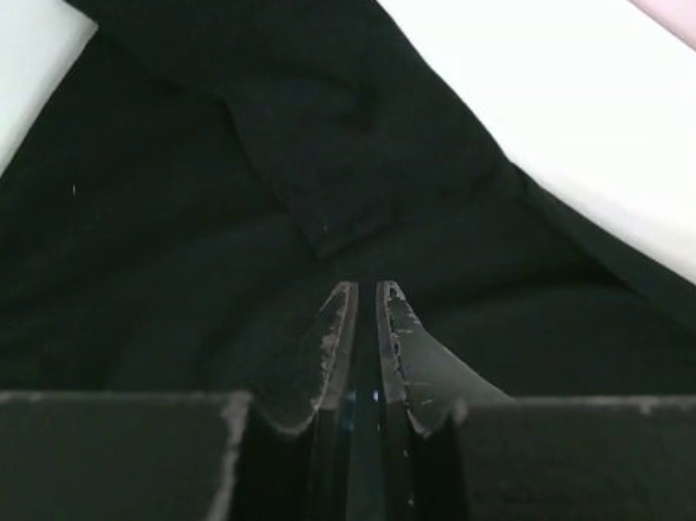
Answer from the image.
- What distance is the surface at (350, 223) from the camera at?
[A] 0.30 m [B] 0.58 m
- A
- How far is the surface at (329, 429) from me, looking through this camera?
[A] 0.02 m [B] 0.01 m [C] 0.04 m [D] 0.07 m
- D
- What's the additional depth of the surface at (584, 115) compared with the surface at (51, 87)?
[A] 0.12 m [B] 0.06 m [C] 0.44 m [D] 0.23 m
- A
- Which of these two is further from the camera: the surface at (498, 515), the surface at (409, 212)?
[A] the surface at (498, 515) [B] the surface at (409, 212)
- B
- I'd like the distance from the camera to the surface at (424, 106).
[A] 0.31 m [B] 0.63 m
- A
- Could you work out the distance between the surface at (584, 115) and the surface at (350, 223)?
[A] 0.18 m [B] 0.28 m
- A
